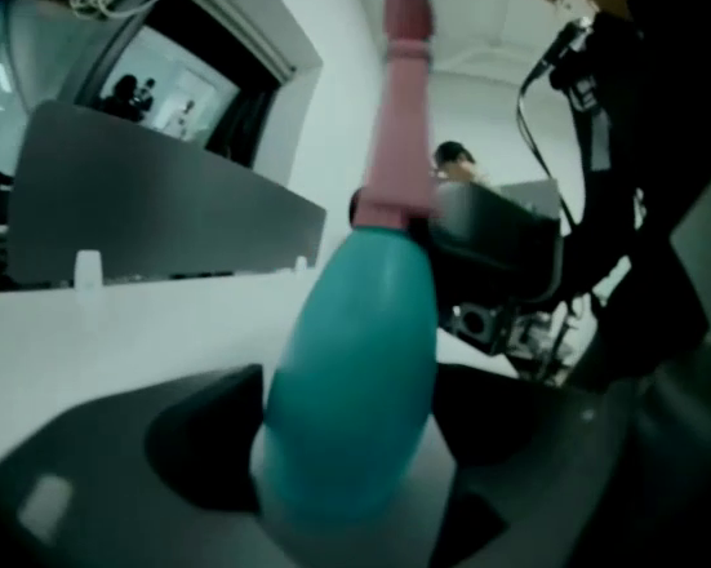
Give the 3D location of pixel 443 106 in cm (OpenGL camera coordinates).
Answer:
(99.2, 193.6, -155.7)

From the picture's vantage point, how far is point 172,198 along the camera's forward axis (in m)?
0.231

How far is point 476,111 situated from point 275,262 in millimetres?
2527

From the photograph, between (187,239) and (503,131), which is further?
(503,131)

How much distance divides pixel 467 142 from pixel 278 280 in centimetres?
225.0

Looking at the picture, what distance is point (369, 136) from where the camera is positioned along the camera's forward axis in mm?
1510

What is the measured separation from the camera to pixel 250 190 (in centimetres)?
37.9

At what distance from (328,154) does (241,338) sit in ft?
3.585

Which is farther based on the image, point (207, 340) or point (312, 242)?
point (312, 242)

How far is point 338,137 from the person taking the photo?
3.289ft

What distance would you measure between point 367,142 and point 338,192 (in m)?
0.726

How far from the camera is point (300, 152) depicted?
722 mm

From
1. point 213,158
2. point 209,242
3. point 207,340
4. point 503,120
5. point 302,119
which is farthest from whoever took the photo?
point 503,120

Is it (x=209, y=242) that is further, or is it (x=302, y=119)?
(x=302, y=119)

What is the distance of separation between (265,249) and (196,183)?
0.242 m

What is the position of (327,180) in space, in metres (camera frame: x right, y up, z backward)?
(-0.162, 0.602, -1.024)

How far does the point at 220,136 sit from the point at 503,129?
2512 millimetres

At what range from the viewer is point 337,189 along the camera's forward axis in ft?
3.935

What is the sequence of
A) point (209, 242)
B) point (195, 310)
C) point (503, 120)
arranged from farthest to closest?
1. point (503, 120)
2. point (209, 242)
3. point (195, 310)

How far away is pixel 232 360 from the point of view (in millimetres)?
157

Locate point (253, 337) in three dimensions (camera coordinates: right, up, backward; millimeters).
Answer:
(-117, -63, -205)

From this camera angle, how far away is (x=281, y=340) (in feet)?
0.722

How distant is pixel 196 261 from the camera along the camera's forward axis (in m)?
0.315
